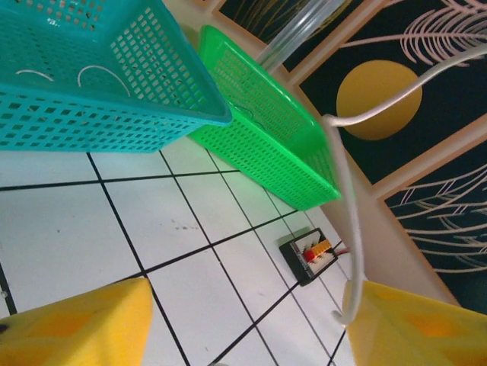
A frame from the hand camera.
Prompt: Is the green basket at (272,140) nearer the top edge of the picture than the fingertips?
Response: yes

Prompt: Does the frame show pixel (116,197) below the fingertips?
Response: no

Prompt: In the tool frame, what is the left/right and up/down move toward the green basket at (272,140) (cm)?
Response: right 4.0 cm, down 6.0 cm

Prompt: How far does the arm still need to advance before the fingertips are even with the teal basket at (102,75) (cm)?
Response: ~33.8 cm

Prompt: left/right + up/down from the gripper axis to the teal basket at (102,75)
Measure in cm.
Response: left 18.4 cm, up 2.6 cm

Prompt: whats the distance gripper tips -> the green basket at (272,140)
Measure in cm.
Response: ~34.5 cm

